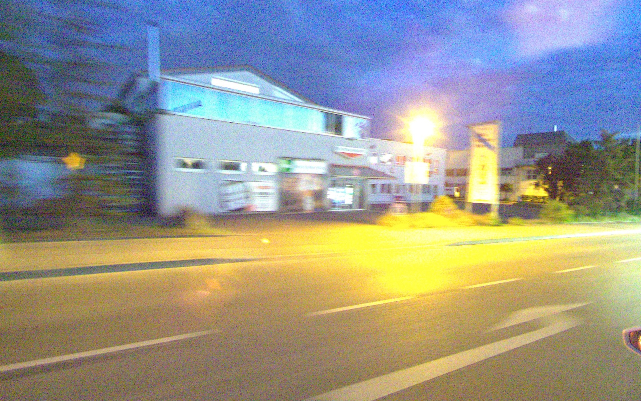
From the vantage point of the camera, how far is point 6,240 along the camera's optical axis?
727cm

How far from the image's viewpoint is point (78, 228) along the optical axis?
8151 mm

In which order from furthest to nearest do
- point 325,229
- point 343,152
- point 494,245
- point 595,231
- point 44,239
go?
point 343,152 > point 595,231 > point 325,229 > point 494,245 > point 44,239

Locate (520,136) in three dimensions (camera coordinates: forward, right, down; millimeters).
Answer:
(63215, 38047, -12292)

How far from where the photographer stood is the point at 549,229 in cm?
1612

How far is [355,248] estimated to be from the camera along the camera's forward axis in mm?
9491

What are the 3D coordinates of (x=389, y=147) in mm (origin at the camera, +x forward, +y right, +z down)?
(35807, 7203, -5746)

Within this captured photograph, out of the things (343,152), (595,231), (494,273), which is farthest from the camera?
(343,152)

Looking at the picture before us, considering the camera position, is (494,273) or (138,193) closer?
(494,273)

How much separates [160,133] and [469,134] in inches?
646

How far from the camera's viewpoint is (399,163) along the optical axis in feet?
122

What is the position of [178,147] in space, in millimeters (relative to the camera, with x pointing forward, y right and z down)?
(17071, -7507, -2783)

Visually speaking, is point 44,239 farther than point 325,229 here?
No

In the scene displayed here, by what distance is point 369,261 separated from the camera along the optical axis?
26.4 feet

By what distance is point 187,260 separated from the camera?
691 cm

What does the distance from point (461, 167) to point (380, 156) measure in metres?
43.2

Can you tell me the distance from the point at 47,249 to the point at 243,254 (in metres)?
4.14

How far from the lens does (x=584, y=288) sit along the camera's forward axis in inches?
234

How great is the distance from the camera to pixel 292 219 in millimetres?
18483

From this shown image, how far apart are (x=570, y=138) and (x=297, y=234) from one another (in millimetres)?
73934

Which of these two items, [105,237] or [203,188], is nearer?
[105,237]

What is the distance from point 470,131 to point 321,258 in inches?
550

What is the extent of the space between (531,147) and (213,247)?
68909 millimetres
